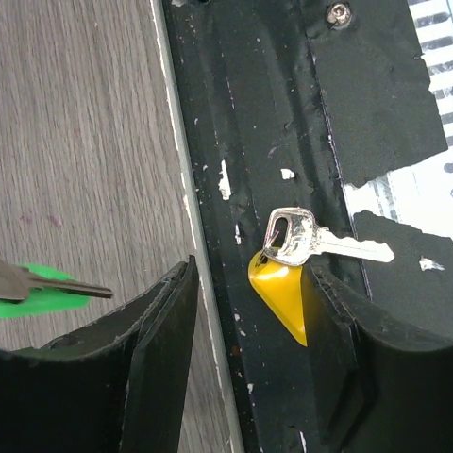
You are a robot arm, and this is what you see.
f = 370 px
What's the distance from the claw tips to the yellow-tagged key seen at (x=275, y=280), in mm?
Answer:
Approximately 10 millimeters
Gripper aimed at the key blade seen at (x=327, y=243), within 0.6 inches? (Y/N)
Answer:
N
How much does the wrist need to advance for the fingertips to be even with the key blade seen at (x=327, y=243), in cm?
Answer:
Approximately 1.2 centimeters
